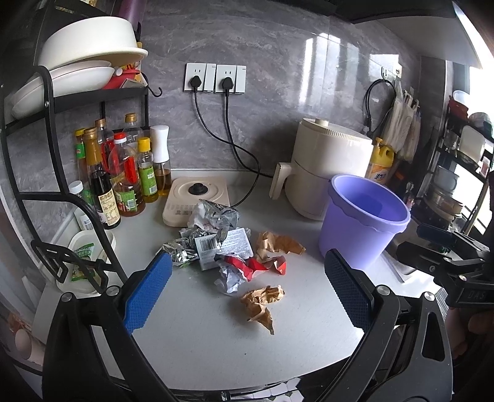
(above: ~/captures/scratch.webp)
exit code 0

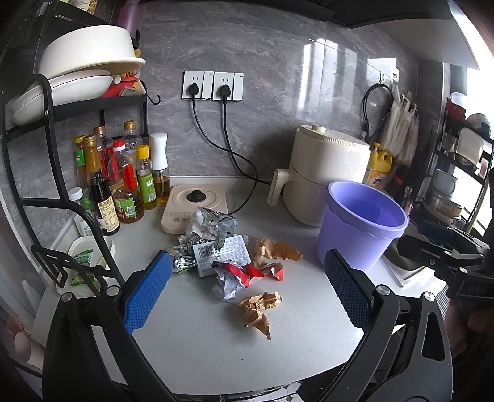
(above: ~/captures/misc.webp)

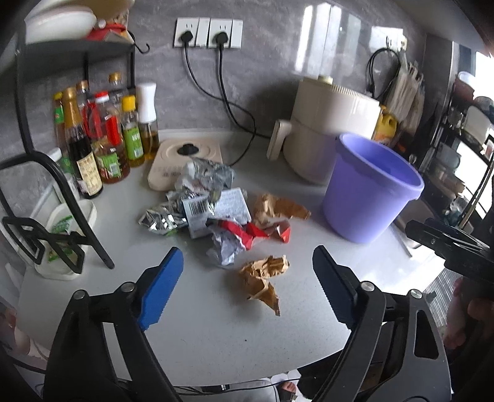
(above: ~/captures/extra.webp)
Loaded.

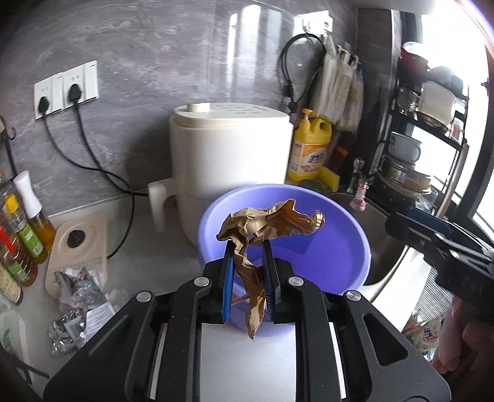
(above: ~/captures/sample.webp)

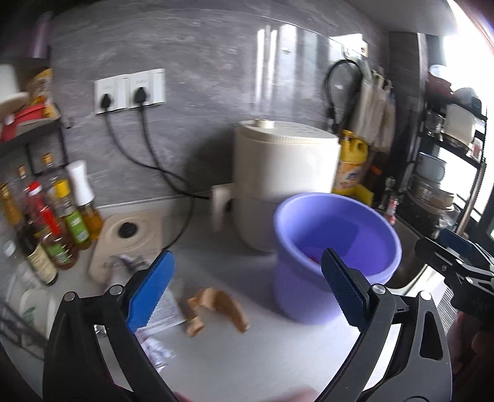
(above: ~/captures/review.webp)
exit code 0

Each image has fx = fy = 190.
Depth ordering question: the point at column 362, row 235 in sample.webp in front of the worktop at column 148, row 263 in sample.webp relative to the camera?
yes
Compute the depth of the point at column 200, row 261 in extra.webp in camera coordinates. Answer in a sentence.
The camera sees the point at column 200, row 261 in extra.webp at a depth of 0.270 meters.
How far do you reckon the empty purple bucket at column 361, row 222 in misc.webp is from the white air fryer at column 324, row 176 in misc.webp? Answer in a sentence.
The straight-line distance between the empty purple bucket at column 361, row 222 in misc.webp and the white air fryer at column 324, row 176 in misc.webp is 0.190 meters.
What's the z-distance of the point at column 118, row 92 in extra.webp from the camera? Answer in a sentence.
Relative to the camera, the point at column 118, row 92 in extra.webp sits at a depth of 0.349 meters.
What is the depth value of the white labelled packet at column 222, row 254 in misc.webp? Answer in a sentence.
The white labelled packet at column 222, row 254 in misc.webp sits 0.355 meters from the camera.
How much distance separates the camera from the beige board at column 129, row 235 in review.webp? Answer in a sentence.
The beige board at column 129, row 235 in review.webp sits 0.379 meters from the camera.
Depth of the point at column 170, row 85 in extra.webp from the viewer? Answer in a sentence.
The point at column 170, row 85 in extra.webp is at a depth of 0.424 meters.
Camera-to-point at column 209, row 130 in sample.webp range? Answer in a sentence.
The point at column 209, row 130 in sample.webp sits 0.229 meters from the camera.
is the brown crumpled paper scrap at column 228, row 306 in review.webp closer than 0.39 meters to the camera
yes
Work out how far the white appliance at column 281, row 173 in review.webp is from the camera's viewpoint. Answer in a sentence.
The distance from the camera to the white appliance at column 281, row 173 in review.webp is 0.312 meters.
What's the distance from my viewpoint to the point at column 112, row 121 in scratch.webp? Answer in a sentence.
The picture puts the point at column 112, row 121 in scratch.webp at a depth of 0.449 meters.
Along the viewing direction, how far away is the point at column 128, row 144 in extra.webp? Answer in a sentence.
The distance from the camera to the point at column 128, row 144 in extra.webp is 0.391 meters.
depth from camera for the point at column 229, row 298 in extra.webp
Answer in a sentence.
From the lens, the point at column 229, row 298 in extra.webp is about 0.233 meters away.
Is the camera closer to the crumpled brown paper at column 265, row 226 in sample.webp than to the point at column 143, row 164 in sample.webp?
yes
